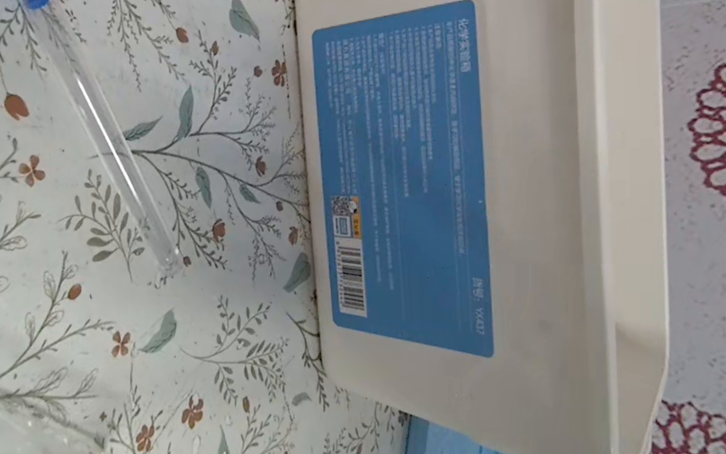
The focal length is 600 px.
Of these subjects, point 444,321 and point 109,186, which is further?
point 444,321

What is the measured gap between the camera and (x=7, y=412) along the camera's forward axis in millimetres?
221

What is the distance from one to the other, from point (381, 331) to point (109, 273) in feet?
0.629

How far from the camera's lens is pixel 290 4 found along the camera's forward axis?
0.397 meters

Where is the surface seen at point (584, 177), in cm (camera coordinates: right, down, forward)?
(9.5, -2.3, 32.2)

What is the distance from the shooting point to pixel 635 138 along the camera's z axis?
52.3cm

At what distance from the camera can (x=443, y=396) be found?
39.7 cm

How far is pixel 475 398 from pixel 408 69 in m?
0.178

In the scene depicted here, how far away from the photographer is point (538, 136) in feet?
1.102

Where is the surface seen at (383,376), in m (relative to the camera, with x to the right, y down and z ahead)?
(0.007, 0.088, 0.417)

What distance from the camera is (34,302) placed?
0.763 feet

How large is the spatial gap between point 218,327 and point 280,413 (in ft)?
0.288

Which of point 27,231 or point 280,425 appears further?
point 280,425

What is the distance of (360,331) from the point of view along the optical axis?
16.45 inches

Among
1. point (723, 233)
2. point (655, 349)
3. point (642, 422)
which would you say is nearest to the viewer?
point (642, 422)

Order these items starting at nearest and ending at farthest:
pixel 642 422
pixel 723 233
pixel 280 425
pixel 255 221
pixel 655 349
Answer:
pixel 255 221, pixel 280 425, pixel 642 422, pixel 655 349, pixel 723 233

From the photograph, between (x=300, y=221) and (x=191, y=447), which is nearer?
(x=191, y=447)

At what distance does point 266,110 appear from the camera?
1.234ft

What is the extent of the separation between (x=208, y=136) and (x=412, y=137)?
0.391 ft

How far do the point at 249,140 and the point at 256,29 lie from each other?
6.6 centimetres

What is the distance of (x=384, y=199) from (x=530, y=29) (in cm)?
11.8

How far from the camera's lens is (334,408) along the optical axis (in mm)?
466

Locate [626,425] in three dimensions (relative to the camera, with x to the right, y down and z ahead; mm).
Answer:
(148, 110, 449)
